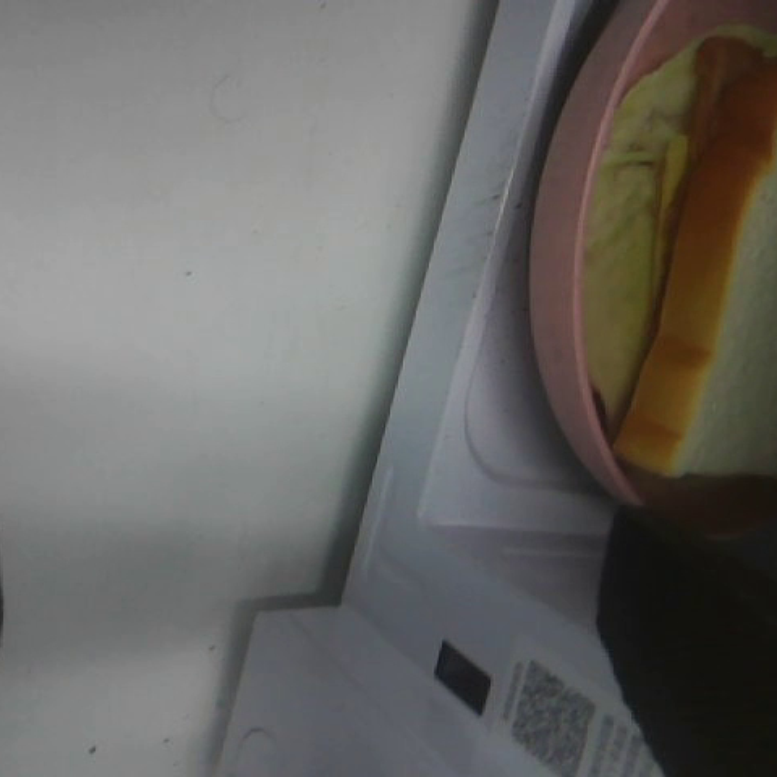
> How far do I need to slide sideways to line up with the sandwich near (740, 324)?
5.6 inches to the right
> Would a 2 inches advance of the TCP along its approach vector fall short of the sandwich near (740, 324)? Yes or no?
yes
